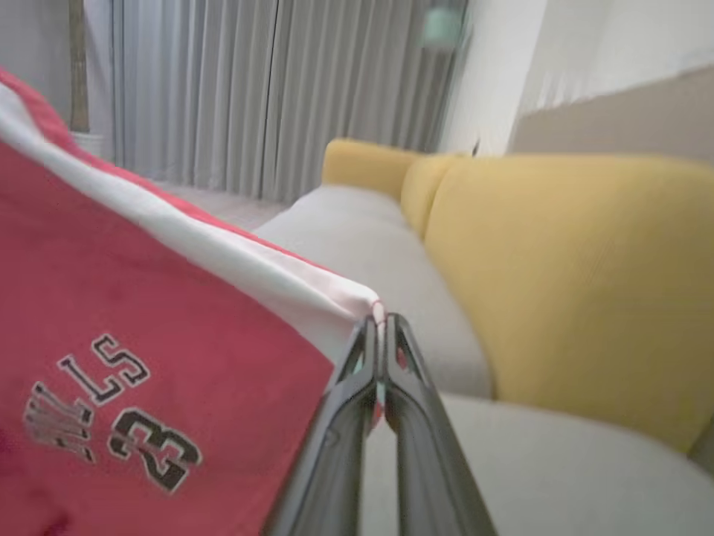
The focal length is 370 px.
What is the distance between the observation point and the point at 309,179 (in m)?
3.605

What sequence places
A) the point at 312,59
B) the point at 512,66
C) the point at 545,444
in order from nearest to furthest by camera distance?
the point at 545,444 → the point at 512,66 → the point at 312,59

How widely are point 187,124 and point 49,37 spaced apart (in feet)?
3.479

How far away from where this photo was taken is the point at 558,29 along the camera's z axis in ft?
4.971

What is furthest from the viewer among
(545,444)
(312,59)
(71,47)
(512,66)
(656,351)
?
(312,59)

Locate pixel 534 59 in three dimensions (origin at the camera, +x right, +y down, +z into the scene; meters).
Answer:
(0.744, -0.875, 1.553)

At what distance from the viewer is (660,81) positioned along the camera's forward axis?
80.0 cm

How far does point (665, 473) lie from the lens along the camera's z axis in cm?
32.6

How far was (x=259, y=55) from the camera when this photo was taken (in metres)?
3.329

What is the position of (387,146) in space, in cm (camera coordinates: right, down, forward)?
(29.1, -112.5, 350.5)

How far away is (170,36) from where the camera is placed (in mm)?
3302

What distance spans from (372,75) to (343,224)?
8.595ft

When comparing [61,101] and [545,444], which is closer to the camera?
[545,444]

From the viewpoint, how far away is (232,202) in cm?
322.2

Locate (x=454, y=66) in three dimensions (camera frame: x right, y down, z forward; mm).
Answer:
(858, -1769, 3319)

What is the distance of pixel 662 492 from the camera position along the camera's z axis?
0.292m

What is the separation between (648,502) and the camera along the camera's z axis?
27.6 centimetres

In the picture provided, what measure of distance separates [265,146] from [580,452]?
3.607m

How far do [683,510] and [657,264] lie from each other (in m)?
0.280

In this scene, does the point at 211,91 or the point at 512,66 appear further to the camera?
the point at 211,91

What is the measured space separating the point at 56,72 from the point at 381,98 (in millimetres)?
2491

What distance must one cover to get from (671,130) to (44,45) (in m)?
3.668

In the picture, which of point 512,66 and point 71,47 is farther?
point 71,47
